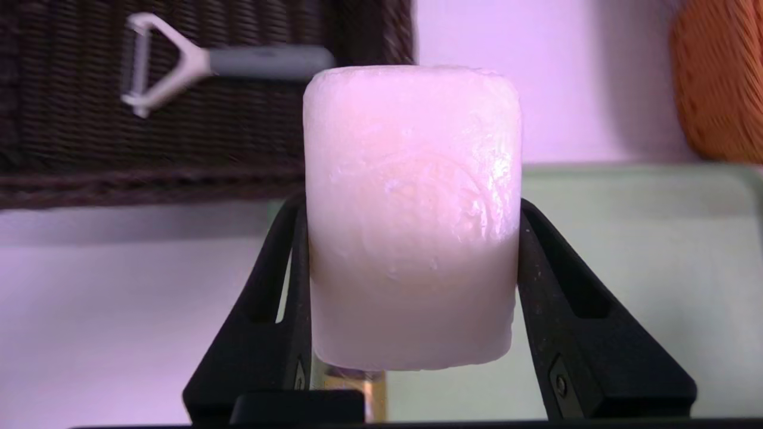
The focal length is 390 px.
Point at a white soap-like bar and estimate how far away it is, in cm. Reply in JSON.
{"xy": [411, 215], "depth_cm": 11.1}
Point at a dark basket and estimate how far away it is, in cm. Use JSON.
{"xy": [77, 137], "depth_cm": 27.0}
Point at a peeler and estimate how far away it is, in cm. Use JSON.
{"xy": [197, 60], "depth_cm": 26.3}
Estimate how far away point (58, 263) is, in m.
0.266
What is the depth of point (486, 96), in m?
0.110
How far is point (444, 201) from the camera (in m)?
0.111
